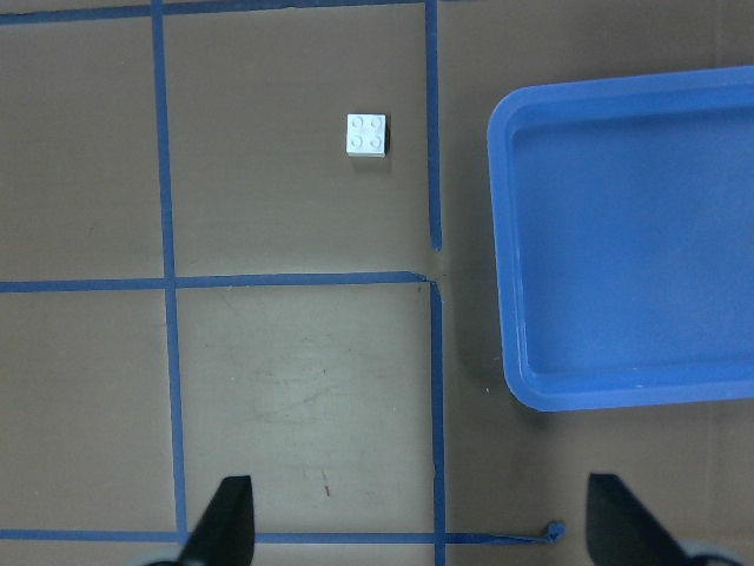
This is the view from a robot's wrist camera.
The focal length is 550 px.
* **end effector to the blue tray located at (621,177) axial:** 12.8 inches
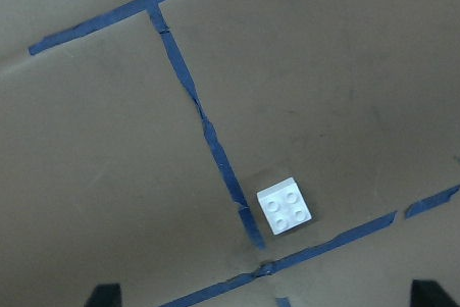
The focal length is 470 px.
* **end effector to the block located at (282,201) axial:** 7.9 inches
